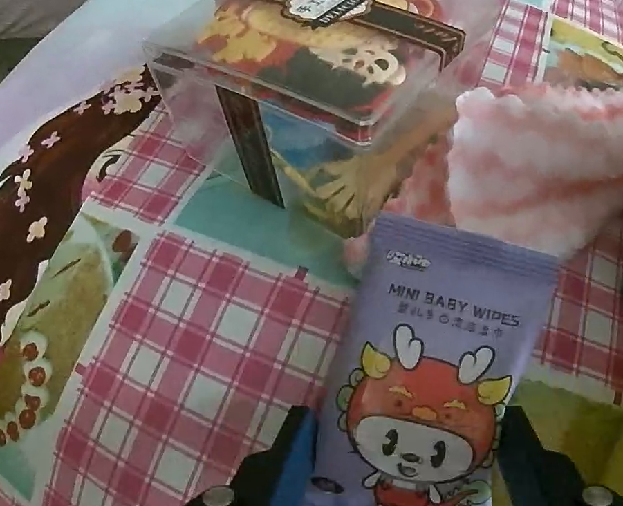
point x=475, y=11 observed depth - 128 mm
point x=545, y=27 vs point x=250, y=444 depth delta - 98 mm
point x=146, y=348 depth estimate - 138 mm
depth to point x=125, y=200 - 171 mm
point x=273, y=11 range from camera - 128 mm
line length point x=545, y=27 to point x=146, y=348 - 283 mm
